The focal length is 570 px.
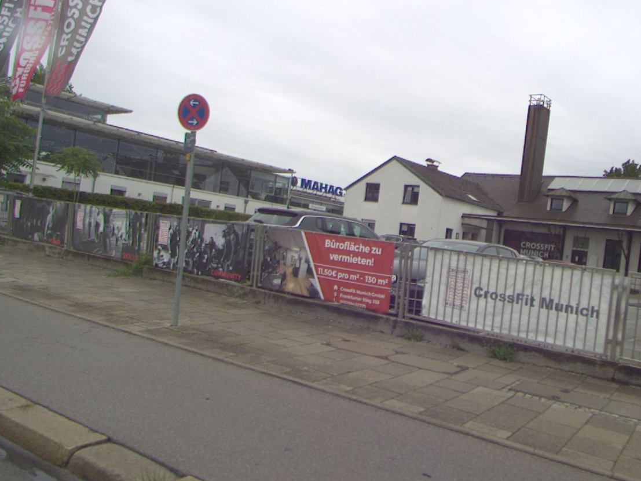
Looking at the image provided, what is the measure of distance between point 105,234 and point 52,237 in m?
2.03

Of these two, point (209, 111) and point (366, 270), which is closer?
point (209, 111)

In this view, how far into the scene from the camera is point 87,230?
12.7 meters

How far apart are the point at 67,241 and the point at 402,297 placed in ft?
26.8

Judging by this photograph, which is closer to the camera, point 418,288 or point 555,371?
point 555,371

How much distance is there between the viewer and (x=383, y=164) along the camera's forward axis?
43627mm

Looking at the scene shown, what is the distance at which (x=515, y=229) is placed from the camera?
4567 centimetres

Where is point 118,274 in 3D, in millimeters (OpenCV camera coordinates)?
(-3896, 646, 11800)

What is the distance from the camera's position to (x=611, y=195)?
134 ft

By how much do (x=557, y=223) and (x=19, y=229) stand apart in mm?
31942

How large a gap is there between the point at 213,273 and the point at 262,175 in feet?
173

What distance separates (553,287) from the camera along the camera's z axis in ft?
21.3

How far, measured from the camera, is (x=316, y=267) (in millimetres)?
8743

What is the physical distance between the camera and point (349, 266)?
8337mm

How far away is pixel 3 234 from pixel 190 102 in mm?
10919

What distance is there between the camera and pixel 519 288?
6777mm

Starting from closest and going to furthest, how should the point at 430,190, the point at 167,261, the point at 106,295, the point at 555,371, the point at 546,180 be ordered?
the point at 555,371, the point at 106,295, the point at 167,261, the point at 430,190, the point at 546,180

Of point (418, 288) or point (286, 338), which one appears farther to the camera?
point (418, 288)

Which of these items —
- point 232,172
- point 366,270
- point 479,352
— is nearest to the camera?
point 479,352

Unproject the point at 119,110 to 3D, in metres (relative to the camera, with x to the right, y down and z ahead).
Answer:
(-19.67, -12.41, 60.36)

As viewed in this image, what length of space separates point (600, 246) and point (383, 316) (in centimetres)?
3846

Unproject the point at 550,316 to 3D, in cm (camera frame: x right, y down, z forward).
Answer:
(273, 87, 650)

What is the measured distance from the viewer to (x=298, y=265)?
8989mm
